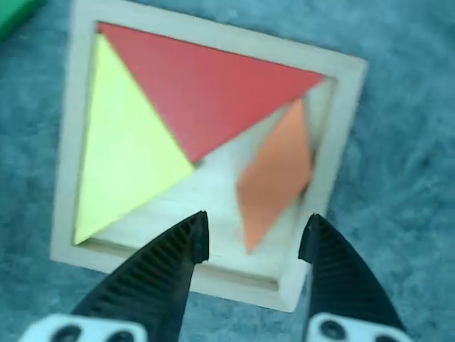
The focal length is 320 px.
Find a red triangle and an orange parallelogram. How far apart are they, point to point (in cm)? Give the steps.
Red triangle: pixel (207, 92), depth ≈ 13.9 cm
Orange parallelogram: pixel (276, 171), depth ≈ 14.9 cm
Offset across the image ≈ 4.6 cm
Depth offset = 14.9 − 13.9 = 1.0 cm
Total distance = √(offset across the image² + depth offset²) = √(4.6² + 1.0²) = 4.7 cm
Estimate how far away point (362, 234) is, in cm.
15.8
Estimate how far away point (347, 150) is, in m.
0.149
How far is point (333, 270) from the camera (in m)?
0.095
